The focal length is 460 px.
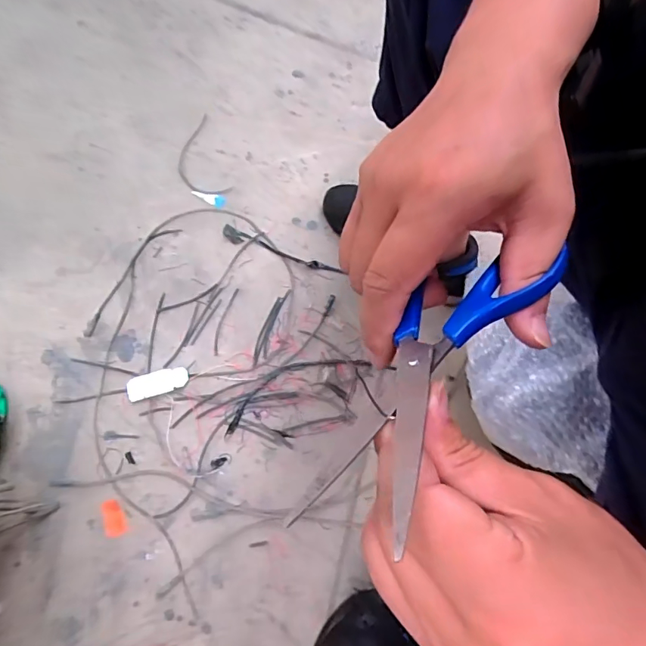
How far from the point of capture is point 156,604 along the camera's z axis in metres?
0.63

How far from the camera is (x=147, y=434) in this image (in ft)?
2.28

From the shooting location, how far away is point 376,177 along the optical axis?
20.3cm

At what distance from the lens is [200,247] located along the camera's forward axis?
2.553ft

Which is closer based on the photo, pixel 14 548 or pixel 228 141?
pixel 14 548

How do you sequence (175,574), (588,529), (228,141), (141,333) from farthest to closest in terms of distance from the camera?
(228,141), (141,333), (175,574), (588,529)

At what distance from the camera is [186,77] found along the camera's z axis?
0.87 m

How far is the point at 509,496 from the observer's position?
0.503ft

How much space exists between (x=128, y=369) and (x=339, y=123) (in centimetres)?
56.1

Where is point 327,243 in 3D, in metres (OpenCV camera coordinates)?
(0.008, -0.134, 0.773)

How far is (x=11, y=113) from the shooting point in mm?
819

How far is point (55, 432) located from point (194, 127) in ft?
1.84

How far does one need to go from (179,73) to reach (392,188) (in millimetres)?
848

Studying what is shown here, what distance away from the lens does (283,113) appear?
33.65 inches

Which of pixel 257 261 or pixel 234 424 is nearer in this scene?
pixel 234 424

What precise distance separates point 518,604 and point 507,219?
5.57 inches

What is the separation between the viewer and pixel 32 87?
2.789ft

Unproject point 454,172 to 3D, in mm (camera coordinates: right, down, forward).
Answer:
(52, -59, 181)

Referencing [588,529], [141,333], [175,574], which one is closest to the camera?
[588,529]

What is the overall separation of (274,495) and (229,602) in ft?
0.50

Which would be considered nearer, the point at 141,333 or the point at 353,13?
the point at 141,333

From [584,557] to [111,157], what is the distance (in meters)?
0.90

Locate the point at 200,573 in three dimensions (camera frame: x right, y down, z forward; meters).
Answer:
(-0.172, 0.350, 0.646)
